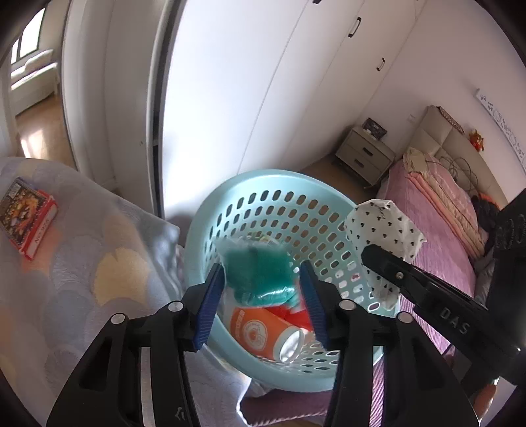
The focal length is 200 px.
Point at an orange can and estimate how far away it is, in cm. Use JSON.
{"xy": [259, 332], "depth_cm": 22.8}
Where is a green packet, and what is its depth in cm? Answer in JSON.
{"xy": [259, 272], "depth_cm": 11.5}
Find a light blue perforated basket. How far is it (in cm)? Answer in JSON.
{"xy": [263, 174], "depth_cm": 25.0}
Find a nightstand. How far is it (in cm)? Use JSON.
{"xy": [364, 154], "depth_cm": 162.0}
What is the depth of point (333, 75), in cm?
74.3
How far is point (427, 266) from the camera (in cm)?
58.8
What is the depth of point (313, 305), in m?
0.089
